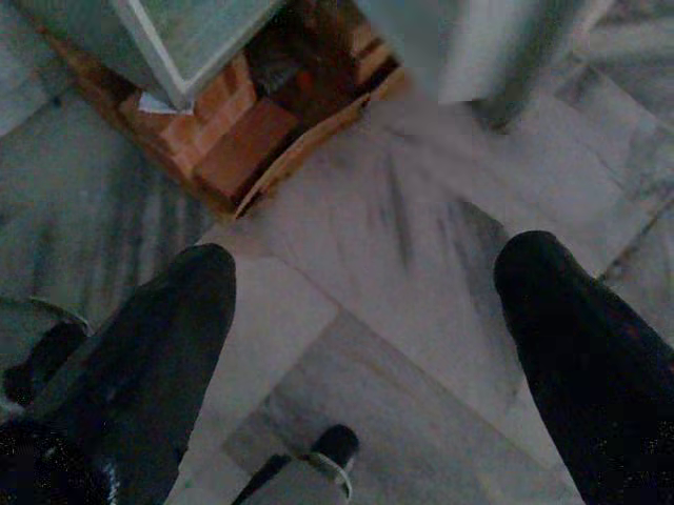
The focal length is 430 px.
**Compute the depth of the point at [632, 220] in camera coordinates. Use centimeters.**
79.5 centimeters.

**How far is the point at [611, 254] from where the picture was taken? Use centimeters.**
77.5 centimeters.

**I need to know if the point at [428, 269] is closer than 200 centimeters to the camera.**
Yes.

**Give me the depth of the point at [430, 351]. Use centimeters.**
71.7 centimeters.

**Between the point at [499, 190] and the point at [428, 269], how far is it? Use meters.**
0.216 meters.

